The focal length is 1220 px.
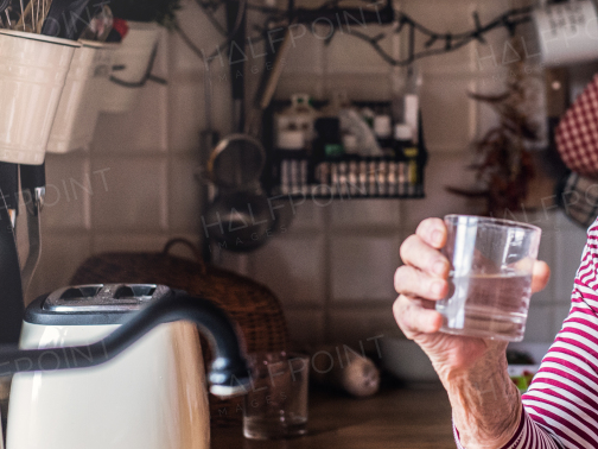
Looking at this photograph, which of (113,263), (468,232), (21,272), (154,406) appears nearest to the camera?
(468,232)

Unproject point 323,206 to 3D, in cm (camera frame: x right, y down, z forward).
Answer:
(4, -3, 206)

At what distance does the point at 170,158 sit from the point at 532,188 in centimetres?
60

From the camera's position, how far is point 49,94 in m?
1.44

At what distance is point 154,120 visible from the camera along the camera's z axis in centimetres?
203

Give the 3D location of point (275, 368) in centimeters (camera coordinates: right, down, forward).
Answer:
(-3, 20, 170)

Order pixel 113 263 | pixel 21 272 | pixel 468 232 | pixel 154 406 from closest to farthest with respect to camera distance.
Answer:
pixel 468 232
pixel 154 406
pixel 21 272
pixel 113 263

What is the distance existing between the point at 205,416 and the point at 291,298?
0.72m

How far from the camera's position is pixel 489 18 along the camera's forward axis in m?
2.00

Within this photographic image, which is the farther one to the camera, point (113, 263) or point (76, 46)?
point (113, 263)

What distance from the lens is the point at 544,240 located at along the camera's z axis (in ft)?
6.68

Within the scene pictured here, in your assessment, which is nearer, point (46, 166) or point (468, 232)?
point (468, 232)

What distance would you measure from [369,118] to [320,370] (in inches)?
16.4

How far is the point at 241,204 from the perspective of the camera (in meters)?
1.99

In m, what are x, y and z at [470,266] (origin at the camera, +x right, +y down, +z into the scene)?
(0.15, 0.04, 1.03)

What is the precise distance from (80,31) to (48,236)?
1.69 feet

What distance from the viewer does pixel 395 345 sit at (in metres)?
1.96

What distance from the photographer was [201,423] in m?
1.35

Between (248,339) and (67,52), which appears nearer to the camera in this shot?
(67,52)

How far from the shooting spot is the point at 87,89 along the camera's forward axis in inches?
69.5

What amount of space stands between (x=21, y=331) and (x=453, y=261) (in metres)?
0.57

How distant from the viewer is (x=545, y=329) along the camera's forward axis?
6.73ft

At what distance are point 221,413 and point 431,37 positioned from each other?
708 millimetres
